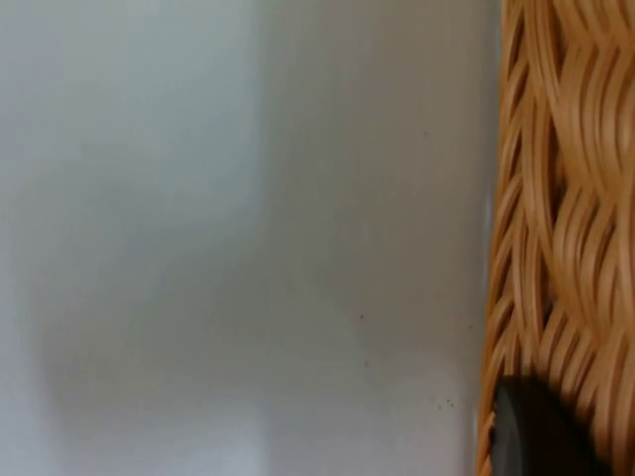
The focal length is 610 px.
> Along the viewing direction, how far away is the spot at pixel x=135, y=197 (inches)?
4 in.
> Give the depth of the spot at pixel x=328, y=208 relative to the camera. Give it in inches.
5 in.
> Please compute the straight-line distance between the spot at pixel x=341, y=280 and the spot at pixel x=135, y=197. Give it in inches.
2 in.
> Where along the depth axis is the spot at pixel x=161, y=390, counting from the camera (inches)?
5 in.
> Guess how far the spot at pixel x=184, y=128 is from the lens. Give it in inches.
4 in.
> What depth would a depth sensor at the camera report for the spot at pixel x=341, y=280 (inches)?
5 in.
